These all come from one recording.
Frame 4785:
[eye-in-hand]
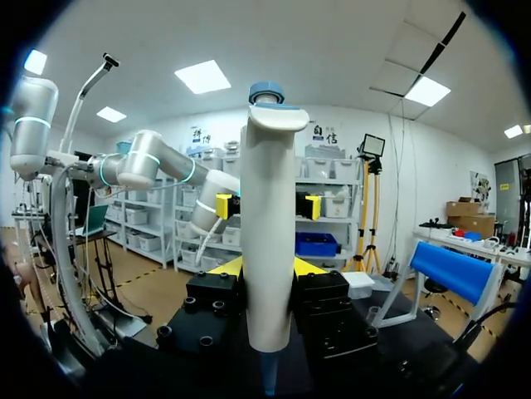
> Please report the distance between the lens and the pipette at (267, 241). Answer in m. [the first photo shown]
Maybe 0.09 metres.
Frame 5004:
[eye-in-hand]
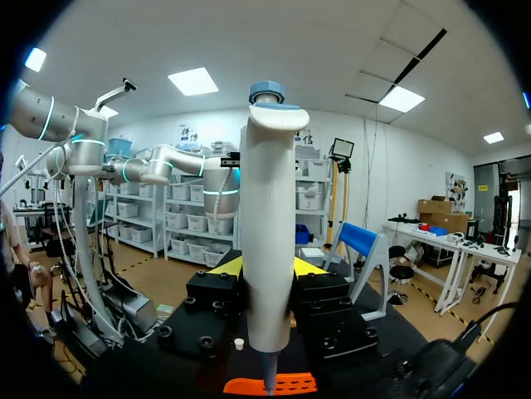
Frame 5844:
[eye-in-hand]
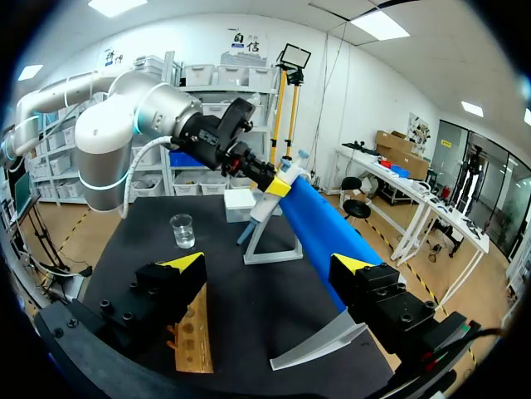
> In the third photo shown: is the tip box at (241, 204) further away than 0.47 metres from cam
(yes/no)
Yes.
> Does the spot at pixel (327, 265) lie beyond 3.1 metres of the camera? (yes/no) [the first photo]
No.
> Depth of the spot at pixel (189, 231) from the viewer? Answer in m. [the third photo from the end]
About 2.10 metres from the camera.
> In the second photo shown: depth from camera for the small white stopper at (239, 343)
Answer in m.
That's 0.28 metres.
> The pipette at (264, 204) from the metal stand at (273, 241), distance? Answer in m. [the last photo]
About 0.25 metres apart.
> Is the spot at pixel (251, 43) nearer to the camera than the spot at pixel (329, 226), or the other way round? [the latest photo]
The spot at pixel (329, 226) is nearer the lens.
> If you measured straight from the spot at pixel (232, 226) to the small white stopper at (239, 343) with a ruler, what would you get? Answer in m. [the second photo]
roughly 2.22 metres
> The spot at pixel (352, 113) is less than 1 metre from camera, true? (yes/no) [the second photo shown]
No.
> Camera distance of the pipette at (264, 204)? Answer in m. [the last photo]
It's 0.31 metres away.
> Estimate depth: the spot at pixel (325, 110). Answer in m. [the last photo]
Roughly 2.34 metres from the viewpoint.
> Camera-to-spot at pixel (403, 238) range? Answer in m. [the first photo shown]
About 2.10 metres from the camera.
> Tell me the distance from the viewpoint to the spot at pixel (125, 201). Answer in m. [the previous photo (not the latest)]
The camera is 2.76 metres from the spot at pixel (125, 201).
